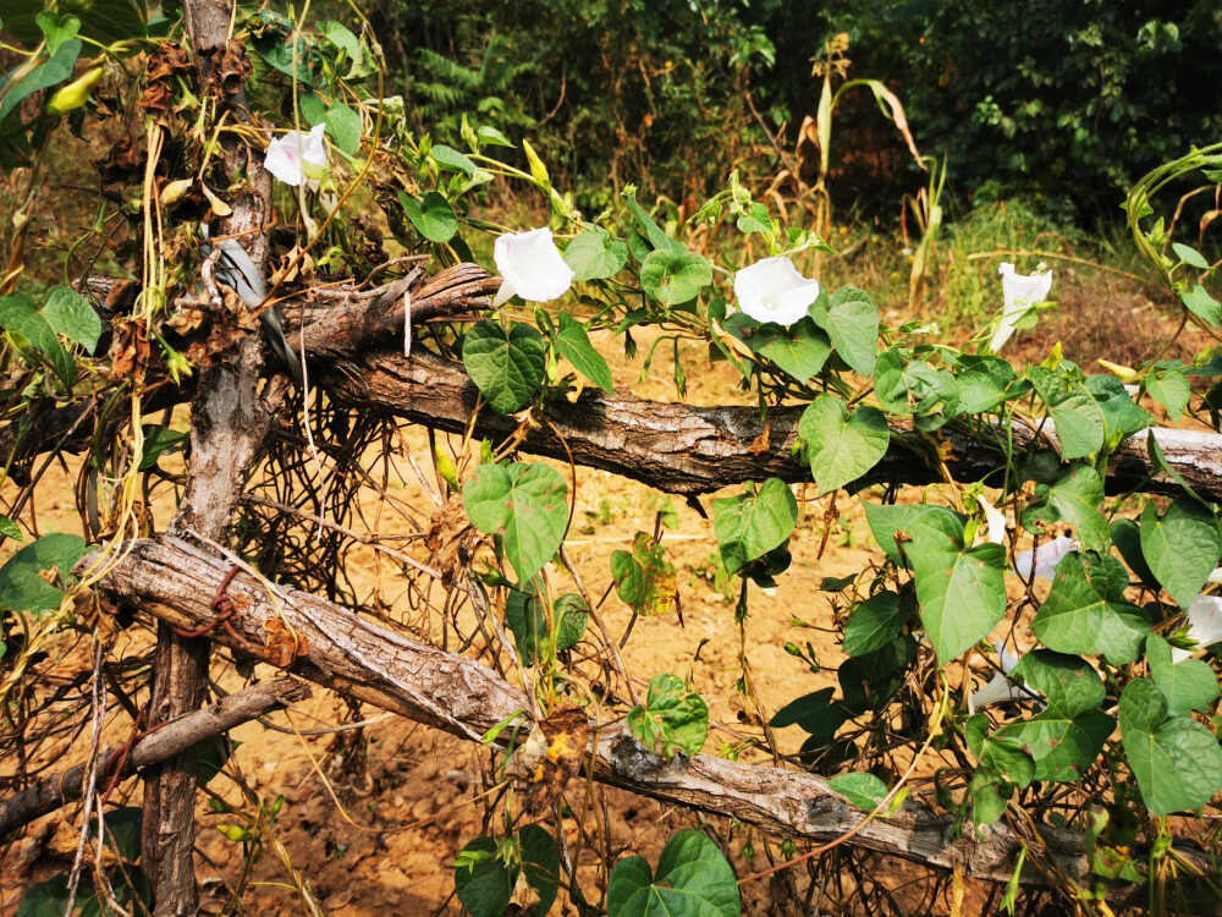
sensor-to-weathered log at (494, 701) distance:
79.3 cm
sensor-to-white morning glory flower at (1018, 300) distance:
80.8 cm
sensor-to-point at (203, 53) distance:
83.6 cm
